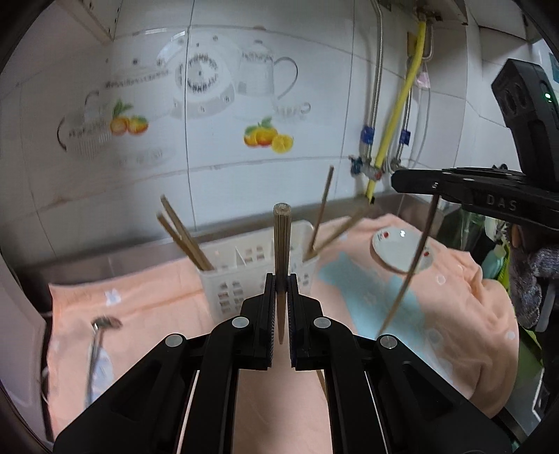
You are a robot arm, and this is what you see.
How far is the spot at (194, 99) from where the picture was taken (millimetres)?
Approximately 273 millimetres
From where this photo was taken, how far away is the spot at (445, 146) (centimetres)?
Approximately 46.6 centimetres
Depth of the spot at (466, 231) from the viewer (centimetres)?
Approximately 49.3 centimetres
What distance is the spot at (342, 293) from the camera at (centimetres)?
Approximately 42.0 centimetres
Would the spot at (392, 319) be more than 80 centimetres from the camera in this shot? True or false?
False
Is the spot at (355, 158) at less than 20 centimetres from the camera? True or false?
False
